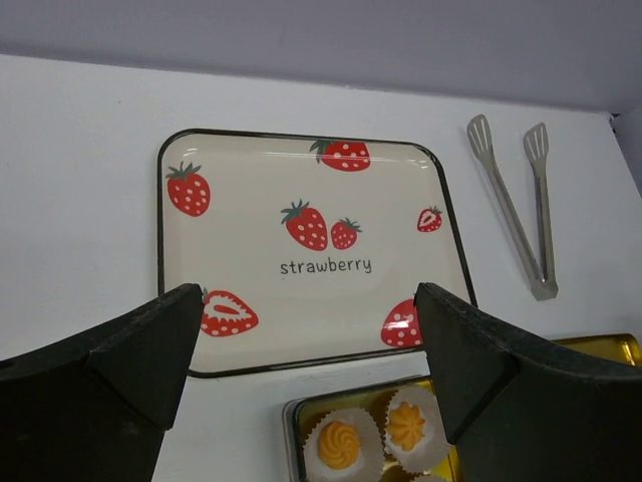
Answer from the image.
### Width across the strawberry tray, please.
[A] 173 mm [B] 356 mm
B

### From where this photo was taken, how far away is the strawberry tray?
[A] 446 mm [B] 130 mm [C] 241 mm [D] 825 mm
A

